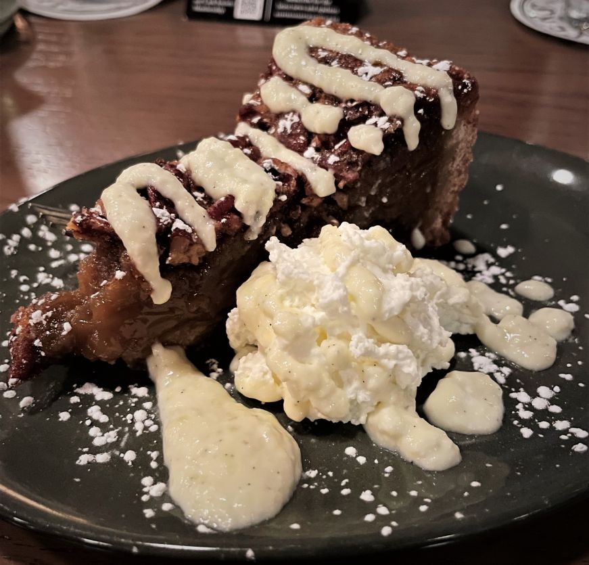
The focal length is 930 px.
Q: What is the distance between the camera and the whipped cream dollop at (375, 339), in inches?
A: Around 8.8 inches.
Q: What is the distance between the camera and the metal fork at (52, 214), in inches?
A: Around 10.9 inches.
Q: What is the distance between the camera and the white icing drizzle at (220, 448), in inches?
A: Around 8.2 inches.
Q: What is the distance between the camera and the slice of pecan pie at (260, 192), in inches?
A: Around 9.1 inches.
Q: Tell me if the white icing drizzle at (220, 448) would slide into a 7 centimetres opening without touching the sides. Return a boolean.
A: True
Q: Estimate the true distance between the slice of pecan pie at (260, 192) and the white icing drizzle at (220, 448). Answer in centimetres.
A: Just about 6.4 centimetres.
